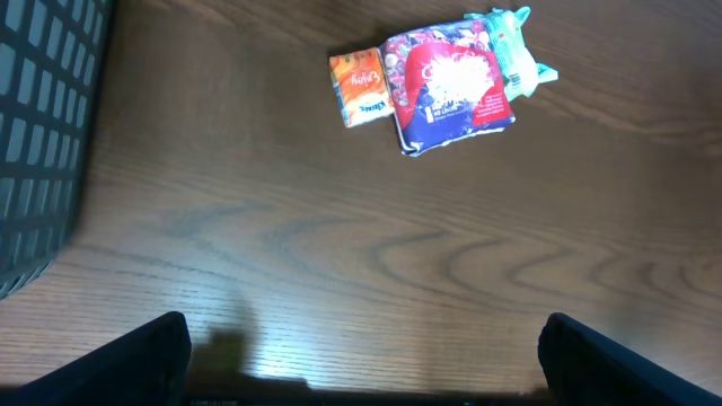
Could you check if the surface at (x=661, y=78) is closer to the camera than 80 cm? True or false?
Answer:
True
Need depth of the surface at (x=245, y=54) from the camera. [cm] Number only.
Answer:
38.8
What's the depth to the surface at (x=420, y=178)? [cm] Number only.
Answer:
44.3
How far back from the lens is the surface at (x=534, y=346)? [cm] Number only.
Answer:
49.0
